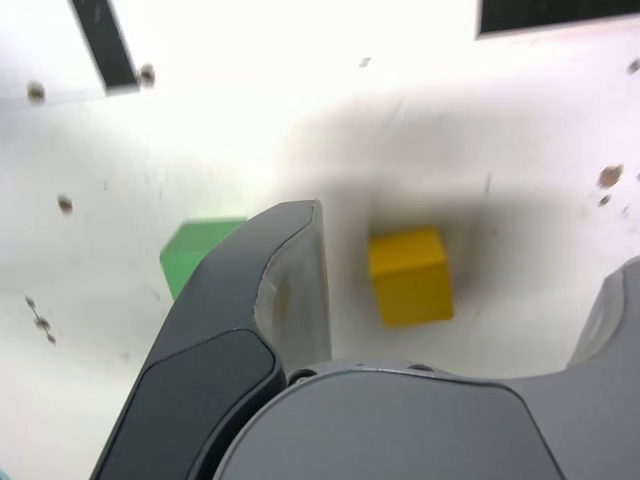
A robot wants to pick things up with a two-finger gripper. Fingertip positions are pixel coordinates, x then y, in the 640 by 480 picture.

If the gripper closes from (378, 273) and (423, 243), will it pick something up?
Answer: No

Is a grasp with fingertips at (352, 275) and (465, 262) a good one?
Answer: Yes

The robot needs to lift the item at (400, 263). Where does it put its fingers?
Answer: [[357, 280], [461, 260]]

